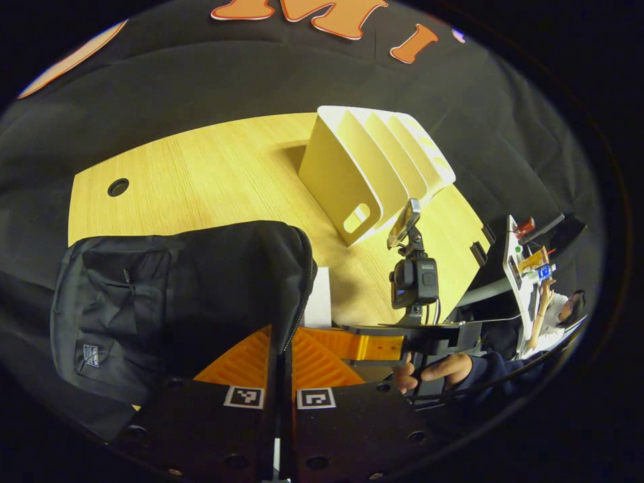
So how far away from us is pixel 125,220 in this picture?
around 27.7 centimetres
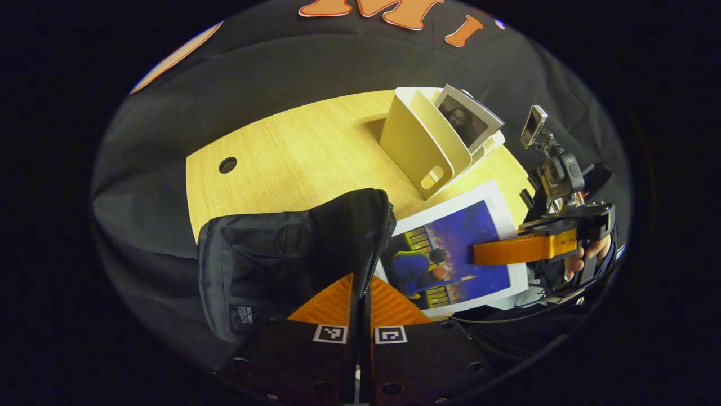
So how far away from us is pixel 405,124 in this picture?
around 33.5 centimetres
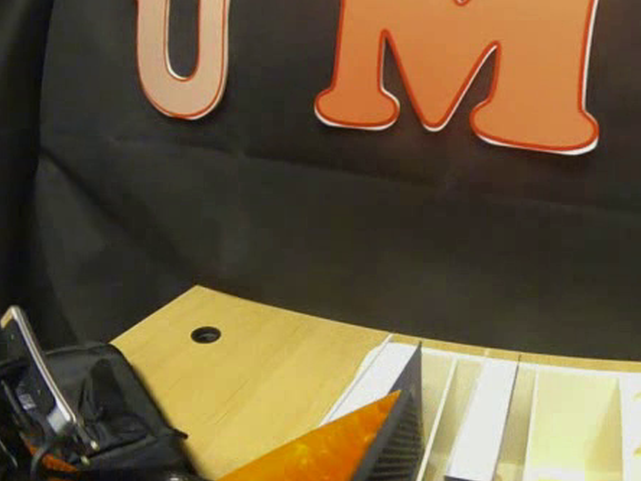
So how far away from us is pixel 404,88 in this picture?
around 53.6 centimetres
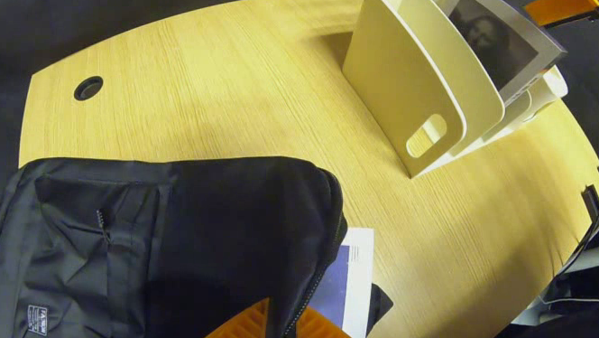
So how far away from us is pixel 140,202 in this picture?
around 25.9 centimetres
